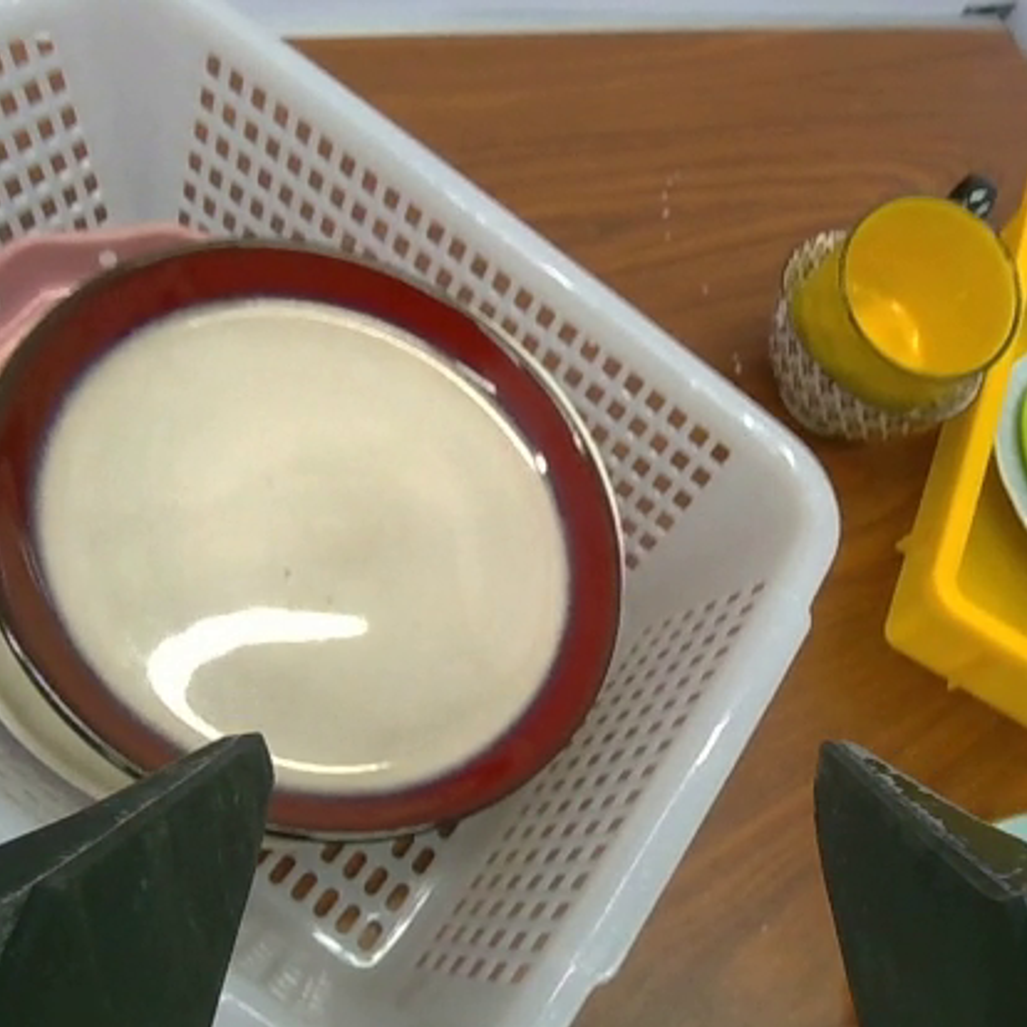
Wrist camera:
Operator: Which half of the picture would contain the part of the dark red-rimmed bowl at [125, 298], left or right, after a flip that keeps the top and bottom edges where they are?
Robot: Right
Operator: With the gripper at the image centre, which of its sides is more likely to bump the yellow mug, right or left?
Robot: Right
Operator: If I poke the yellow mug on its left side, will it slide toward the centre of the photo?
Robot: No
